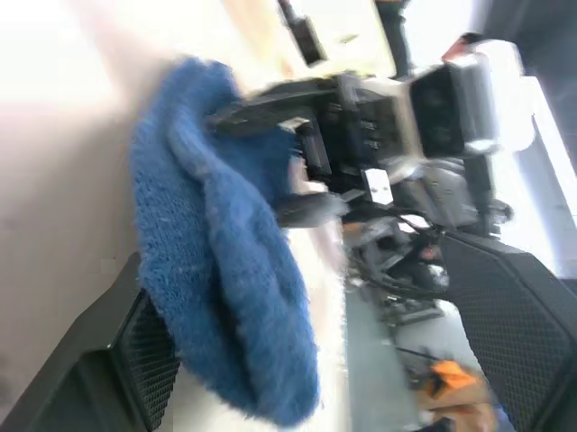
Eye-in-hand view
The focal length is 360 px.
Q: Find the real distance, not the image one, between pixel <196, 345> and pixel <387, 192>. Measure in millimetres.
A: 146 millimetres
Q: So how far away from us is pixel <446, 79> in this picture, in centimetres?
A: 15.0 centimetres
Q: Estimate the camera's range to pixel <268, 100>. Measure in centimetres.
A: 16.1 centimetres
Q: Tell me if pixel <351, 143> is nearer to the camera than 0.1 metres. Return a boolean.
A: False
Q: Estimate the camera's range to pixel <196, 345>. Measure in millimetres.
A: 68 millimetres
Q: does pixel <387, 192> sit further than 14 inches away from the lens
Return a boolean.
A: False
